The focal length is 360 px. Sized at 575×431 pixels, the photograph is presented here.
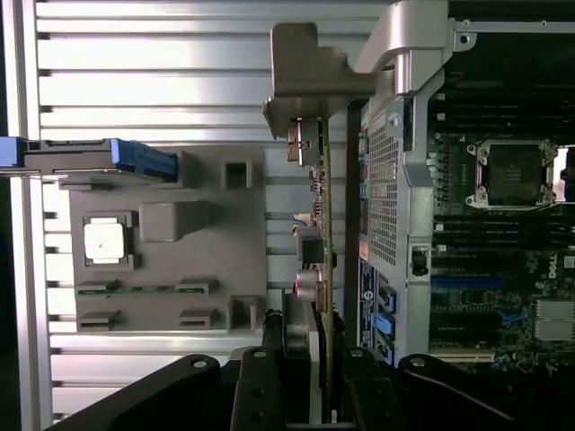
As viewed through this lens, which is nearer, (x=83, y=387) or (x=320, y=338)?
(x=320, y=338)

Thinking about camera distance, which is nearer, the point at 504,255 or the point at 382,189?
the point at 382,189

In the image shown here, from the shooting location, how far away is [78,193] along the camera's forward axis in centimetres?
39.4

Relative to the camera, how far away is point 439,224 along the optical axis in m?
0.370

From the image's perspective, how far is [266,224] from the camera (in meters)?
0.404

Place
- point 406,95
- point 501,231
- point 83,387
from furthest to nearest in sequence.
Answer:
point 83,387, point 501,231, point 406,95

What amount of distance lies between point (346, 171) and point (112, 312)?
1.002ft

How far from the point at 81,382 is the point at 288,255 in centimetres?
29.0

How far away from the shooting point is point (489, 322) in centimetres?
38.9

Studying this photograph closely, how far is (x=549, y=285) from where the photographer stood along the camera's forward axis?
1.270 feet

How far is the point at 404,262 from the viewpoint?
240 mm

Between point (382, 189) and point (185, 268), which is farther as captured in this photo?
point (185, 268)

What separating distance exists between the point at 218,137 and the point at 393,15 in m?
0.226

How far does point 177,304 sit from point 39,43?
0.332 m

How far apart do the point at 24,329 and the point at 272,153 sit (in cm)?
35.3

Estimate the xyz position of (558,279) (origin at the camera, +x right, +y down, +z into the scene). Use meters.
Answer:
(0.300, 0.067, 0.387)

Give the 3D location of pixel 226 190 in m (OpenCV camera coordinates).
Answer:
(-0.067, -0.032, 0.397)

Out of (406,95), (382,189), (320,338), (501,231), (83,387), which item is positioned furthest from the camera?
(83,387)

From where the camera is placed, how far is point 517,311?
1.274 feet

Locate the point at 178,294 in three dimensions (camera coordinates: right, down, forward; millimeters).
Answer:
(-117, 80, 380)

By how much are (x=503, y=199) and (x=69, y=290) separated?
0.499 metres

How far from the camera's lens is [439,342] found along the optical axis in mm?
391

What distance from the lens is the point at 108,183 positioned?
370 millimetres
